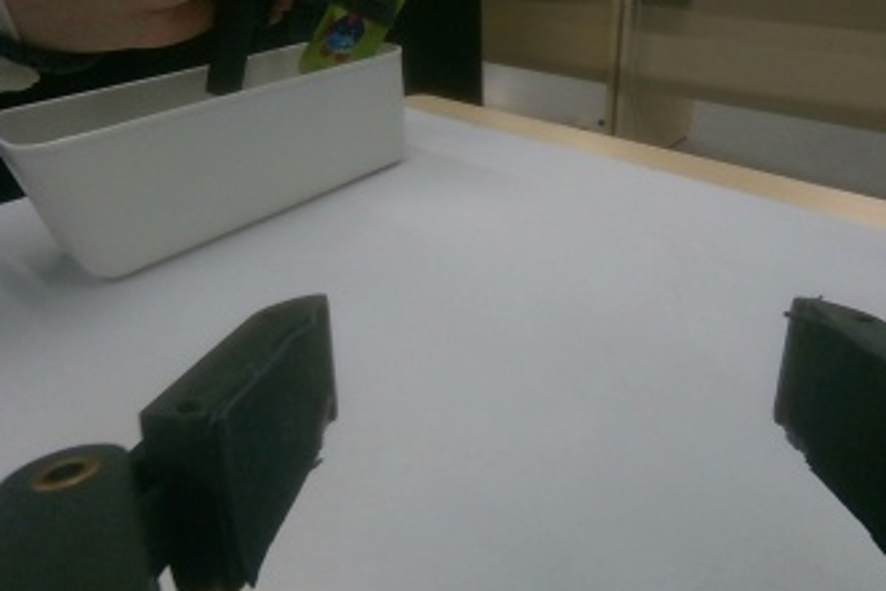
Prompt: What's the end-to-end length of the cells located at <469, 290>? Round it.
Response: I don't see any cells in this image.

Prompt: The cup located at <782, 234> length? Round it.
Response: I'd need a view that shows the cup, and this one doesn't.

Prompt: Point to the bin, then give the depth in centimetres.
Response: <190, 155>, 37 centimetres

